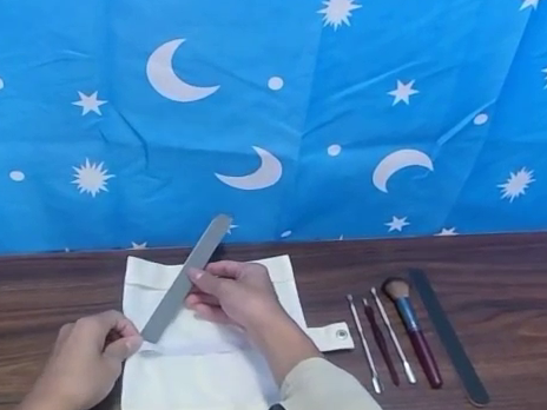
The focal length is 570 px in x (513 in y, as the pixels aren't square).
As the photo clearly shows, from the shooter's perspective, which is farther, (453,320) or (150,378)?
(453,320)

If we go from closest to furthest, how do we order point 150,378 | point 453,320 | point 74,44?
point 74,44 → point 150,378 → point 453,320

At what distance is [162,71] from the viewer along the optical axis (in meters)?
0.499

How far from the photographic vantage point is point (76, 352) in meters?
0.472

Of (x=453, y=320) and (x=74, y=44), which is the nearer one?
(x=74, y=44)

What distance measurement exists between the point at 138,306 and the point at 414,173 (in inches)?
13.53

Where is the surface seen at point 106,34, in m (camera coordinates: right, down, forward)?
(-0.145, -0.165, 0.475)

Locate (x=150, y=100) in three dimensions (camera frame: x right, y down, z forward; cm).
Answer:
(-11.7, -11.1, 52.4)

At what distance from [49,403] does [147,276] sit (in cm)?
21.2

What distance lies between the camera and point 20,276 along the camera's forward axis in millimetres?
622

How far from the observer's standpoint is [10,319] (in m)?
0.577

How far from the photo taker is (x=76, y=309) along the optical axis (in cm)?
58.9

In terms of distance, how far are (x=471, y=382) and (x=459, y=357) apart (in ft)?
0.092

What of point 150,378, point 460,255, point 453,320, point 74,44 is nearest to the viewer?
point 74,44

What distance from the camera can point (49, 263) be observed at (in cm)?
63.7

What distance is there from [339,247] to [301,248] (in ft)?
0.156

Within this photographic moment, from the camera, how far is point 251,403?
1.741 feet

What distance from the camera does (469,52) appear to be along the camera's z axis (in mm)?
548

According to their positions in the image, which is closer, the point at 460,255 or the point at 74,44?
the point at 74,44

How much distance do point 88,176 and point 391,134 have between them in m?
0.320

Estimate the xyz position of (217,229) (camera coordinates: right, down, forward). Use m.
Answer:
(-0.062, 0.030, 0.615)

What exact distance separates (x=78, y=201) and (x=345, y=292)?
0.318 metres

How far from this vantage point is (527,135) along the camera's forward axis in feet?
2.118
